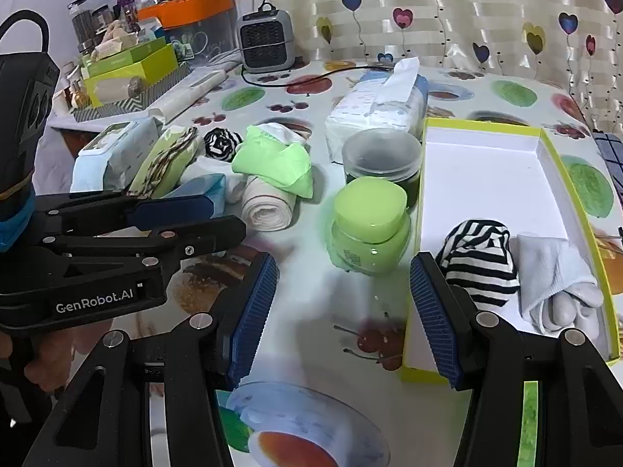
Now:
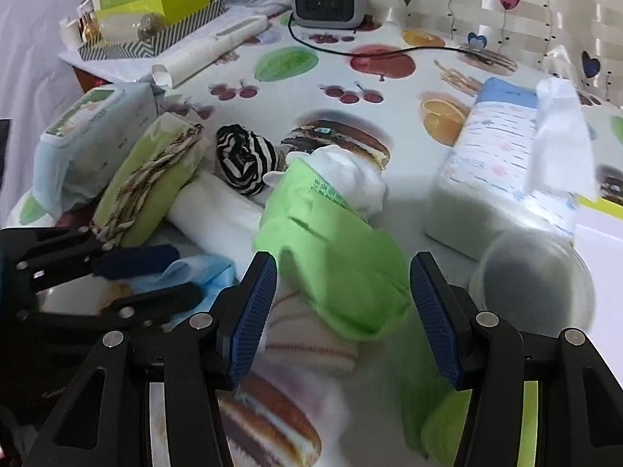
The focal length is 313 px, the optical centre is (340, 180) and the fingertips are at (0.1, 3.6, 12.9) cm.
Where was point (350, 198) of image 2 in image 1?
[280, 137]
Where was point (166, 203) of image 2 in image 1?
[179, 172]
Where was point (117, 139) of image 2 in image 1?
[136, 152]
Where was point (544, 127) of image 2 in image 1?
[386, 82]
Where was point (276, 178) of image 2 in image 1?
[241, 146]
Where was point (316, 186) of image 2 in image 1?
[261, 134]
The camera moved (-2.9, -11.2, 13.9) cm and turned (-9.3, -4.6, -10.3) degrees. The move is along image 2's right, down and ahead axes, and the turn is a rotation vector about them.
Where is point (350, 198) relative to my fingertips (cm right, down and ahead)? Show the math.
Same point in image 1: (280, 137)
Lens distortion: small
Without the rotation = (280, 137) rotated by (9.3, 4.6, 10.3) degrees = (317, 76)
Shift in y = 76 - 198 = -122 px
Pixels from centre = 76 - 180 = -104 px
Depth = (focal length * move down - pixels from centre * move ahead) / shift = (313 * (-11.2) - (-104) * 13.9) / (-122) = (-3505.6 - (-1445.6)) / (-122) = -2060 / (-122) = 16.9 cm
Right of the camera = (x - centre x) * depth / focal length = (350 - 340) * 16.9 / 313 = 0.5 cm
Down from the camera = (y - centre y) * depth / focal length = (198 - 180) * 16.9 / 313 = 1.0 cm
From the fingertips = (right, down, depth) - fingertips = (0.5, 1.0, 16.9) - (0.1, 3.6, 12.9) = (0.4, -2.6, 4.0) cm
Between the fingers? no
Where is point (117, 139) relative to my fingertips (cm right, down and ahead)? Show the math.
Same point in image 1: (136, 152)
Lens distortion: too large to triangulate
Depth by eye ~ 24.3 cm
Right of the camera ~ -21.5 cm
Down from the camera ~ -4.0 cm
From the fingertips = (right, down, depth) - fingertips = (-21.5, -4.0, 24.3) - (0.1, 3.6, 12.9) = (-21.6, -7.6, 11.4) cm
Between the fingers? no
